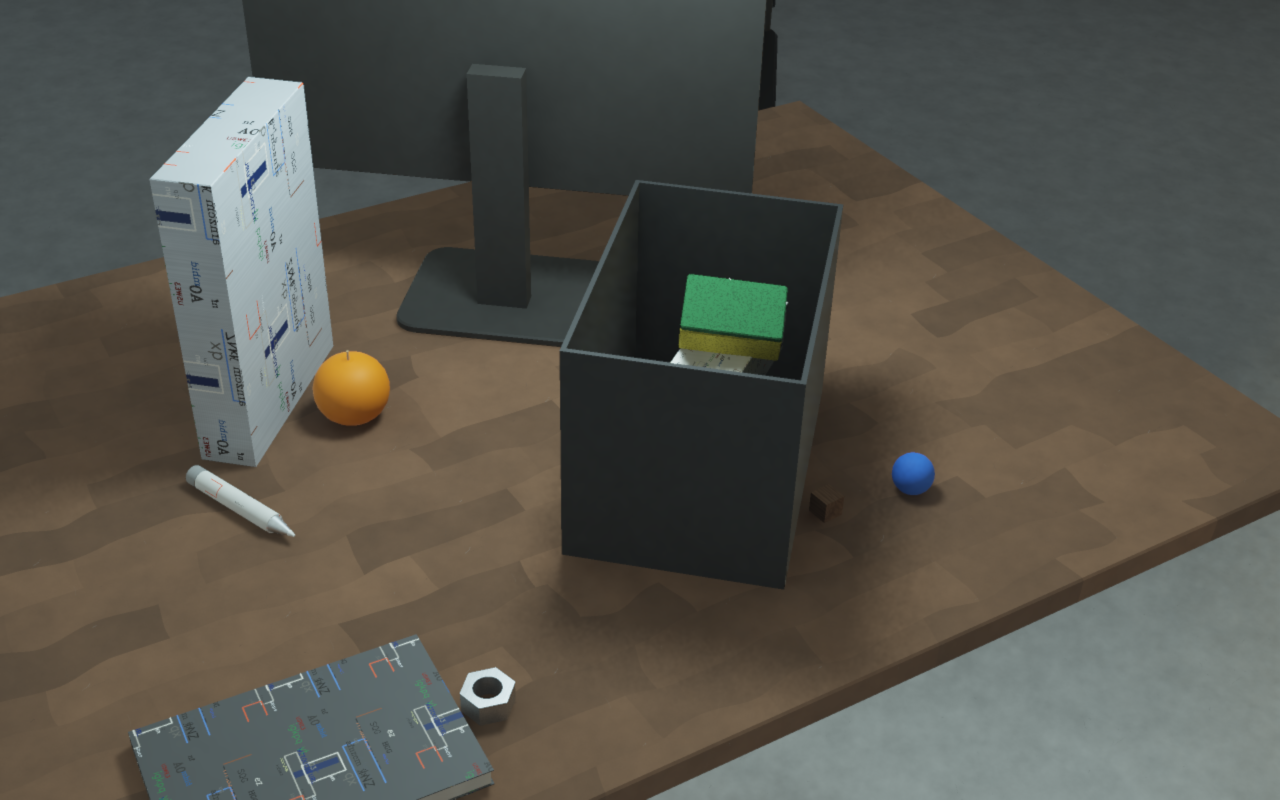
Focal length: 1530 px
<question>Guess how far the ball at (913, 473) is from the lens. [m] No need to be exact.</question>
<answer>about 1.4 meters</answer>
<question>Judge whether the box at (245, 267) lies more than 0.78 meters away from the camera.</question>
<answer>yes</answer>
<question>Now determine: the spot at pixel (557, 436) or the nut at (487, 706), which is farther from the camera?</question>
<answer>the spot at pixel (557, 436)</answer>
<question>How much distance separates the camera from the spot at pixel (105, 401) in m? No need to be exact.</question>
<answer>about 1.5 meters</answer>
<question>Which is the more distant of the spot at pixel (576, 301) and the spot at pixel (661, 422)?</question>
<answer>the spot at pixel (576, 301)</answer>
